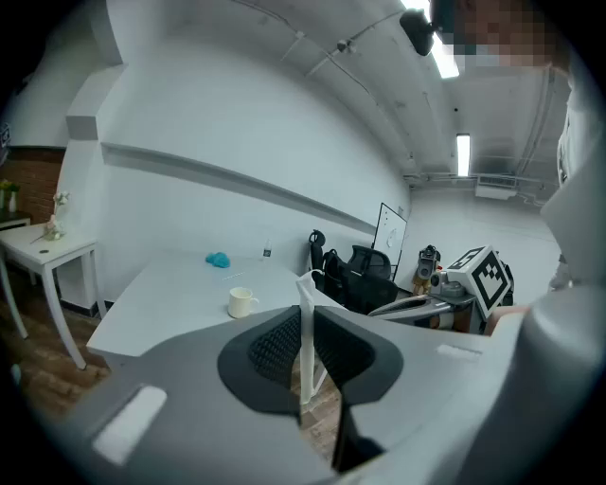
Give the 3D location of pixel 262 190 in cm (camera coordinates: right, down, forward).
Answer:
(-42.4, -50.5, 136.7)

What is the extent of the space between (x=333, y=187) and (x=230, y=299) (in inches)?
66.49

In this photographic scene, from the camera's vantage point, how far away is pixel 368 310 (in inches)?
38.47

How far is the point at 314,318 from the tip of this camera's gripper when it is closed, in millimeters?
10

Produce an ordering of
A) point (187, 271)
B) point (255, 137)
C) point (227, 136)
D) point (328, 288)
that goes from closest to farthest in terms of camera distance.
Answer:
1. point (187, 271)
2. point (227, 136)
3. point (255, 137)
4. point (328, 288)

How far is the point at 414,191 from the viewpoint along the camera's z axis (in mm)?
3587

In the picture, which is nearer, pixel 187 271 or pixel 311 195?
pixel 187 271

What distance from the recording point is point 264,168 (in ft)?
3.948

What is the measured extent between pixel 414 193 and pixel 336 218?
3420mm

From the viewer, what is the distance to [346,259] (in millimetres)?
2346

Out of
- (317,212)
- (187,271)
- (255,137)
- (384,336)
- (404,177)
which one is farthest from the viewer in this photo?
(404,177)

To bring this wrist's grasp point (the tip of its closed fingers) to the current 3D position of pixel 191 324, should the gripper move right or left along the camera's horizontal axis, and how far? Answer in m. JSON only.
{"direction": "left", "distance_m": 0.369}

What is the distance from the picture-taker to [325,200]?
1.683 metres

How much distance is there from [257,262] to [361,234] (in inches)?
77.75

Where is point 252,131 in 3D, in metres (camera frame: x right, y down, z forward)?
(-0.474, -0.994, 1.064)

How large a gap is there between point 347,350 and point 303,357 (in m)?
0.062

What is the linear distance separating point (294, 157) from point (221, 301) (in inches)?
55.58

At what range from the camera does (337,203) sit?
1.813m

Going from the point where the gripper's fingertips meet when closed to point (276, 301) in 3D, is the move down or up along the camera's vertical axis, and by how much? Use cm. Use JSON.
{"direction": "down", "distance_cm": 23.9}

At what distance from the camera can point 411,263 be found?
350.5cm

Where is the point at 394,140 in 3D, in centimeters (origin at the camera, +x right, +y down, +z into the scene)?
(165.4, -185.2, 206.0)

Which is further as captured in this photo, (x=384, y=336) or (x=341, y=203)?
(x=341, y=203)

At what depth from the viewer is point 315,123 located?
1.425 m

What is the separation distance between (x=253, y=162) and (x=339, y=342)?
4.542 ft

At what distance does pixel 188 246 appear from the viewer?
1.042 meters

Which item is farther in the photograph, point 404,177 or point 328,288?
point 404,177

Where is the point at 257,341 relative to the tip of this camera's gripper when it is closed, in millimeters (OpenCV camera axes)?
(-33, -1, -47)
